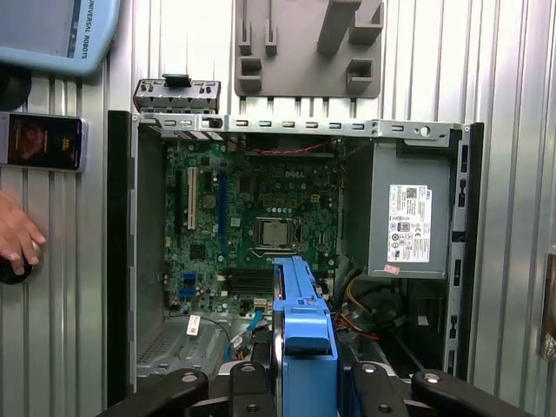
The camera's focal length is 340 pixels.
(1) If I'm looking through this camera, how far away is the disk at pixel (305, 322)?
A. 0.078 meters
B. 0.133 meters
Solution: B
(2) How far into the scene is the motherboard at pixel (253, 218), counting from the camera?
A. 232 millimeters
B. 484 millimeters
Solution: B
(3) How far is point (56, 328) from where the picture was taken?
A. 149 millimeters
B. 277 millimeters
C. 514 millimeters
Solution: C
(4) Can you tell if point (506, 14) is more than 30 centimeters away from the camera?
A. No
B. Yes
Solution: B
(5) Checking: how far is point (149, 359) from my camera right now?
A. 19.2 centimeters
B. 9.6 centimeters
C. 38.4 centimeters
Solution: C
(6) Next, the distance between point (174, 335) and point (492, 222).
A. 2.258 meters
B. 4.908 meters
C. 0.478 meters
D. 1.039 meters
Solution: C
